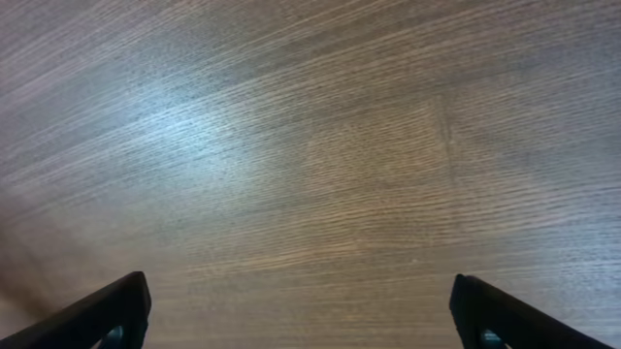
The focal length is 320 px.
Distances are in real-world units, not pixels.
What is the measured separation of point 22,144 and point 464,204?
396 mm

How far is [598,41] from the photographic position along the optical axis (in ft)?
0.560

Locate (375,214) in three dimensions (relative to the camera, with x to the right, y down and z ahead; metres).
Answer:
(0.050, 0.030, 0.232)

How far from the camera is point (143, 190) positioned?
11.05 inches

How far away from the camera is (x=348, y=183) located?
230 millimetres

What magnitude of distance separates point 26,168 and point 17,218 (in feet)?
0.221

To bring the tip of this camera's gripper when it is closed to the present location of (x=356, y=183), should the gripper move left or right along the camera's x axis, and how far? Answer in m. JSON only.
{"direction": "right", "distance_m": 0.036}

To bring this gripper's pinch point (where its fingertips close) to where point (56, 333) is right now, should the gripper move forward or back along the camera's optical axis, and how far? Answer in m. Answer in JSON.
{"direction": "back", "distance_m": 0.035}

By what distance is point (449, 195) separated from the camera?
0.214m

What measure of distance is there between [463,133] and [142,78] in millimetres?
241

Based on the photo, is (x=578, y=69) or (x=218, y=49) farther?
(x=218, y=49)

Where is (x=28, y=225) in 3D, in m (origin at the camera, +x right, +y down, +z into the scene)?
(-0.299, 0.056, 0.334)

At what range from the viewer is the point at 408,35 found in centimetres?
19.3

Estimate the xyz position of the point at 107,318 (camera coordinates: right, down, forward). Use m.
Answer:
(-0.047, 0.034, 0.073)

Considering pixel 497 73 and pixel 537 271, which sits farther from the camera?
pixel 537 271

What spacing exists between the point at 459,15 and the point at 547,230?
0.149 m

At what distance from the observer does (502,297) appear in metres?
0.076

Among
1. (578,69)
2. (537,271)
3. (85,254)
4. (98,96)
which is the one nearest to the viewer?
(578,69)

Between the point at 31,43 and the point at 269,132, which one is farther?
the point at 31,43

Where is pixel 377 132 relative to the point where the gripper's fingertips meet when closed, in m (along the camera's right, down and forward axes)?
(0.048, -0.063, 0.120)

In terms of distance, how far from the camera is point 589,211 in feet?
0.641

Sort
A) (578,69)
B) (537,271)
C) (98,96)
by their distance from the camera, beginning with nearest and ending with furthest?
(578,69)
(537,271)
(98,96)

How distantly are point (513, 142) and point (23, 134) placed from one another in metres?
0.413

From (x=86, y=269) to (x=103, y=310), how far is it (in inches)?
12.84

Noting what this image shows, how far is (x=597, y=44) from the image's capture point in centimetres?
17.1

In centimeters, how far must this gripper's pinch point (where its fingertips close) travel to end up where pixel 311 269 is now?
17.0

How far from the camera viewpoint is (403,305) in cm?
24.8
